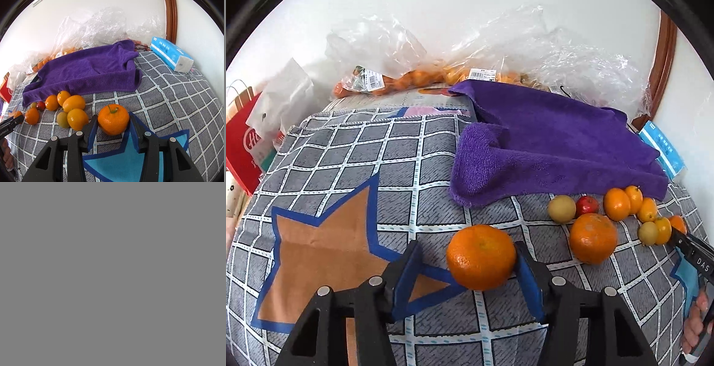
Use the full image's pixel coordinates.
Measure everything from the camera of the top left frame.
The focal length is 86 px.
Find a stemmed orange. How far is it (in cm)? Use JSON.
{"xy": [113, 121], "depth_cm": 9.5}
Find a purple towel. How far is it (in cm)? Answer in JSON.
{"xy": [89, 71], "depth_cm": 22.0}
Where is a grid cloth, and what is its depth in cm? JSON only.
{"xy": [175, 95], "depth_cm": 14.1}
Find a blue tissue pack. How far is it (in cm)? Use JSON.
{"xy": [172, 56], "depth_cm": 18.2}
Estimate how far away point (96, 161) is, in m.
0.084
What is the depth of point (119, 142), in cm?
10.5
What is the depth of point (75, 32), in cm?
31.0
